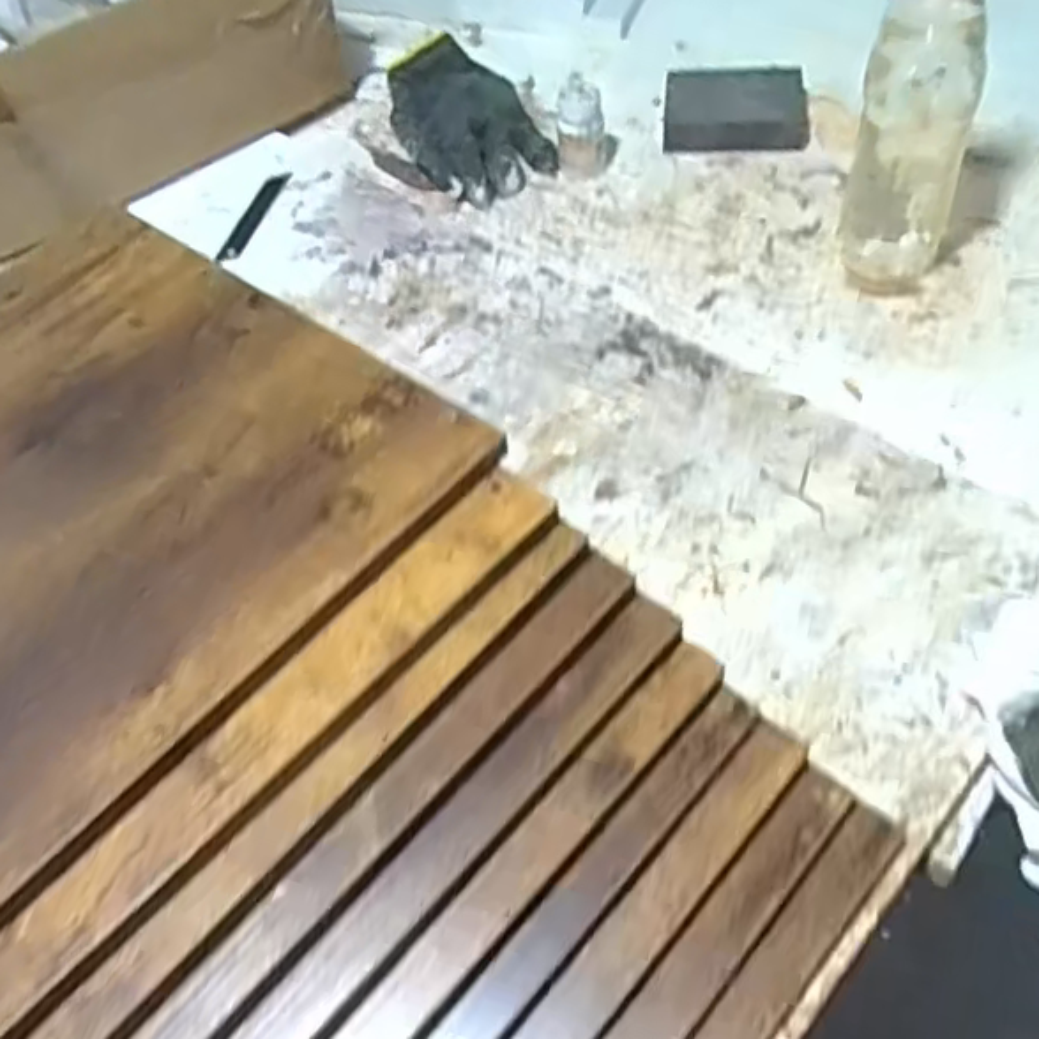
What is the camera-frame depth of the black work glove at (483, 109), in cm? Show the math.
Edges: (415, 49), (518, 192)
Real size across the line of sight ≈ 13.0 cm
Apparent size = √((518 - 415)² + (192 - 49)²) = 176 px
Focal length ≈ 1030 px
Distance = focal length · real size / apparent size = 1030 · 13.0 / 176 = 76.1 cm
